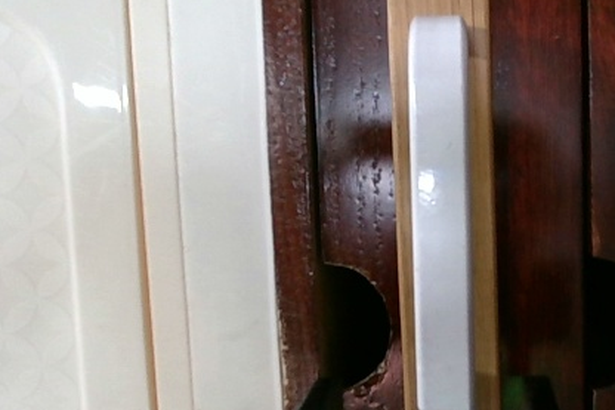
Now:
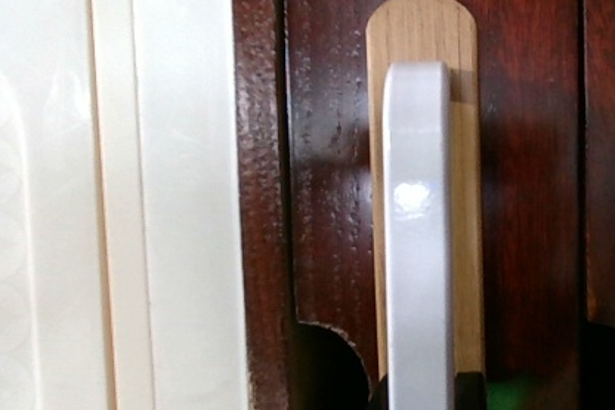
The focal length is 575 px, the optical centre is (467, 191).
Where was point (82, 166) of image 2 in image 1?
[117, 120]
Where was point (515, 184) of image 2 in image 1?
[525, 132]
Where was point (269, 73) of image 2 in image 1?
[296, 30]
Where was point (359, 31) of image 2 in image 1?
out of view
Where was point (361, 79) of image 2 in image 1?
[382, 36]
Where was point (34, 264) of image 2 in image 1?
[73, 213]
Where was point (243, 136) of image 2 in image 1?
[271, 90]
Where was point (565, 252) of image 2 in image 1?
[571, 194]
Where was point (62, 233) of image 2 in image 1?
[99, 183]
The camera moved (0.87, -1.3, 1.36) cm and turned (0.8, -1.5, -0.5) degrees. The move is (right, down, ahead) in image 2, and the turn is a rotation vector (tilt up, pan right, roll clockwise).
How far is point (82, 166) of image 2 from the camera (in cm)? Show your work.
In image 1: (117, 120)
Lens distortion: small
Corrected for the turn = (117, 120) rotated by (-0.8, 1.5, 0.5) degrees = (138, 126)
Shift in x = 138 - 82 = 56 px
Pixels from centre = 138 - 467 = -329 px
Depth = (focal length · move right - pixels from centre · move ahead) / shift = (575 · 0.87 - (-329) · 1.36) / 56 = (500.25 - (-447.44)) / 56 = 947.69 / 56 = 16.9 cm
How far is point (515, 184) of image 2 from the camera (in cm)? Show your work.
In image 1: (525, 132)
Lens distortion: small
Corrected for the turn = (525, 132) rotated by (-0.8, 1.5, 0.5) degrees = (541, 141)
Shift in y = 141 - 184 = -43 px
Pixels from centre = 141 - 191 = -50 px
Depth = (focal length · move down - pixels from centre · move ahead) / shift = (575 · (-1.3) - (-50) · 1.36) / (-43) = (-747.5 - (-68)) / (-43) = -679.5 / (-43) = 15.8 cm
